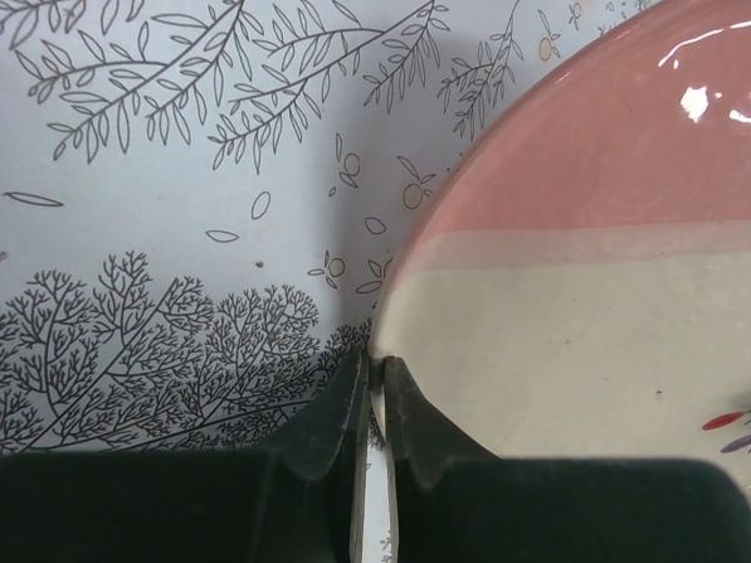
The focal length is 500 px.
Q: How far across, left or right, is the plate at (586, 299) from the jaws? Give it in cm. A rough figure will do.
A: Right 6 centimeters.
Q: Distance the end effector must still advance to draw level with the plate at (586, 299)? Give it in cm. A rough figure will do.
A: ~1 centimeter.
